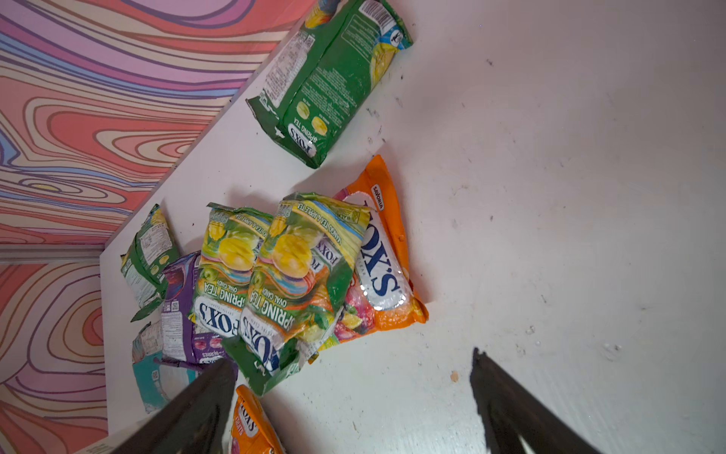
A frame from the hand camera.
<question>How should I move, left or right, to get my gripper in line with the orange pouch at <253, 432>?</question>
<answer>left</answer>
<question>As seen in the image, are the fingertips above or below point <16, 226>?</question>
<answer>below</answer>
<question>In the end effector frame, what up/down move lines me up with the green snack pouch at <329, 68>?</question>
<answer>10.5 centimeters up</answer>
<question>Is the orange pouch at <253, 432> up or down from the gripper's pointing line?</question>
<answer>down</answer>
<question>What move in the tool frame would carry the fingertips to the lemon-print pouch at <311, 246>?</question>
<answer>3.4 centimeters left, 2.1 centimeters down, 12.0 centimeters forward</answer>
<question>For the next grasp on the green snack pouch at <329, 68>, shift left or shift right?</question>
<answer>left</answer>
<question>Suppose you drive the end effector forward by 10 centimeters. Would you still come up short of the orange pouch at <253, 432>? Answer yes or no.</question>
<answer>no</answer>
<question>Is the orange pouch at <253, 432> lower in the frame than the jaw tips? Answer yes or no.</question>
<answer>yes</answer>
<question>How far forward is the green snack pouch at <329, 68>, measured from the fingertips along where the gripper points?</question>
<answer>21.7 centimeters</answer>
